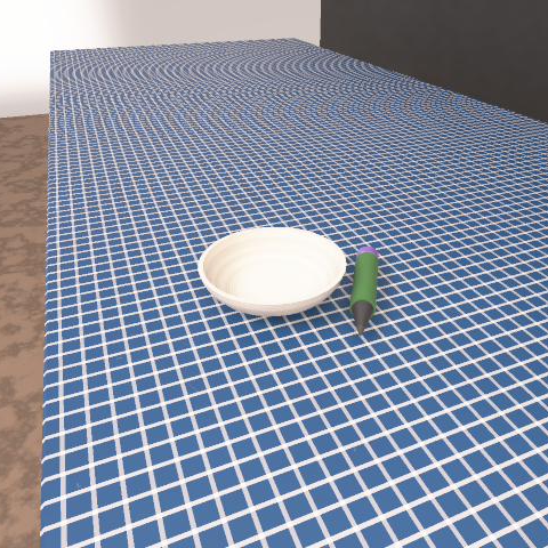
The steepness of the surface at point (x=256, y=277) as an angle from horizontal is 0°.
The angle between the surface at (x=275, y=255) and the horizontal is 40°.
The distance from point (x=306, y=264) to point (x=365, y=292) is 5.8cm.
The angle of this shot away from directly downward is 57°.
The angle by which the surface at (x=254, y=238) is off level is 68°.
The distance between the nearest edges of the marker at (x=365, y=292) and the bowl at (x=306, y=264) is 1.0cm.
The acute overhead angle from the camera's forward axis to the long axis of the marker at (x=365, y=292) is 13°.
